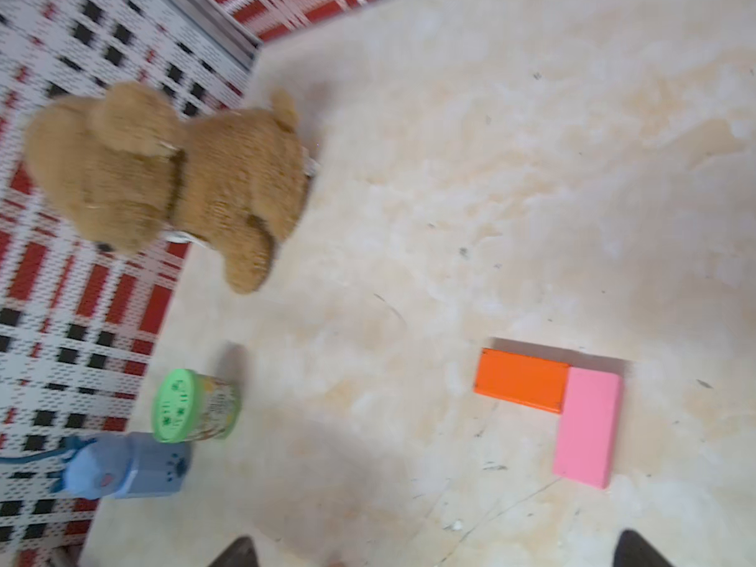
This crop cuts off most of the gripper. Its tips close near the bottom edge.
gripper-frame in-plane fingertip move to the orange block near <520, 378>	5.8 cm to the right and 6.0 cm down.
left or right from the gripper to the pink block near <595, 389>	Right.
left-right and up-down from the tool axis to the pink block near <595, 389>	9.6 cm to the right and 5.1 cm down.
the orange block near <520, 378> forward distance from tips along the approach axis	16.4 cm.
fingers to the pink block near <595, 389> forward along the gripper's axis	14.1 cm.
